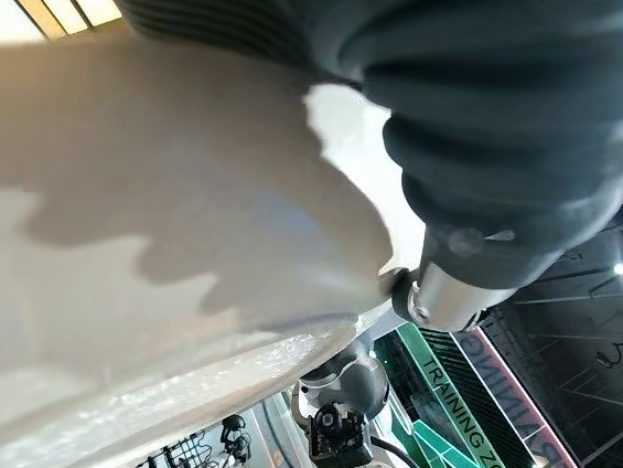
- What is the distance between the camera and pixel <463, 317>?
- About 10.1 centimetres
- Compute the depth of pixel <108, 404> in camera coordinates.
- About 7.4 centimetres
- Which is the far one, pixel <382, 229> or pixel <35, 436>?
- Pixel <382, 229>
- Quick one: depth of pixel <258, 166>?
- About 7.3 centimetres
